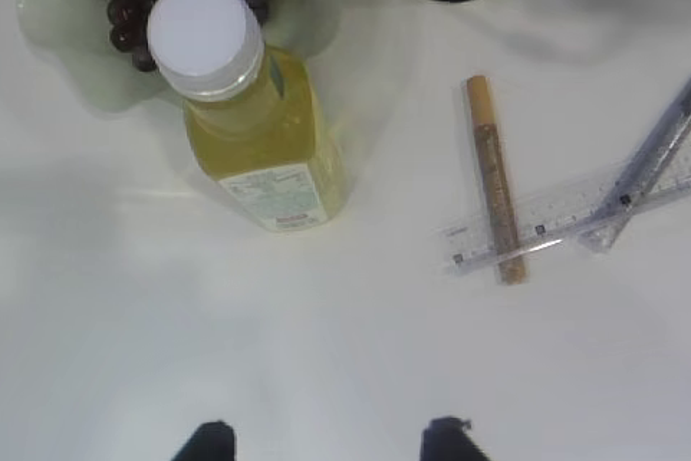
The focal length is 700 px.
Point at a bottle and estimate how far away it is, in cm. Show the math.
Location: (259, 138)
Endpoints: (187, 130), (307, 79)
Size in pixels = √((307 − 187)² + (130 − 79)²) = 130 px
Real size ≈ 5.8 cm
Distance = focal length × real size ÷ size in pixels = 700 × 5.8 ÷ 130 = 31.2 cm
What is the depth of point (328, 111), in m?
0.455
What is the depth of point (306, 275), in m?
0.441
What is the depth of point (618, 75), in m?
0.429
